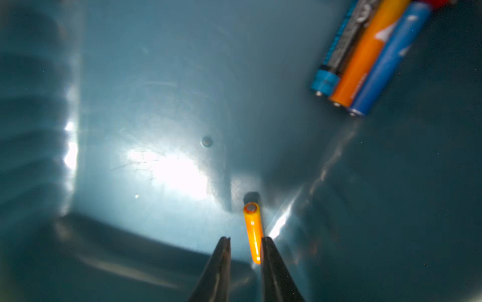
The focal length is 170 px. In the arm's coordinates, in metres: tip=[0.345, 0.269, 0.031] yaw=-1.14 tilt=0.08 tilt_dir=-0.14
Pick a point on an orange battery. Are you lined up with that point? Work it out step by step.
Orange battery: at (252, 227)
Where the gripper would land: (240, 218)
Gap right in the picture ≈ 0.007 m
Gap up in the picture ≈ -0.001 m
Picture right, in the arm's axes = (cos(yaw), sin(yaw)) = (cos(-1.14), sin(-1.14)) = (0.418, -0.909)
Picture up, in the arm's axes = (-sin(yaw), cos(yaw)) = (0.909, 0.418)
Move = gap right × picture right + gap up × picture up = 0.007 × (0.418, -0.909) + (-0.001) × (0.909, 0.418) = (0.002, -0.007) m
New position = tip + move = (0.345, 0.269) + (0.002, -0.007) = (0.347, 0.262) m
Distance to move = √(0.002² + (-0.007)²) = 0.007 m
Lined up (within 0.02 m)? 0.007 < 0.02, so yes
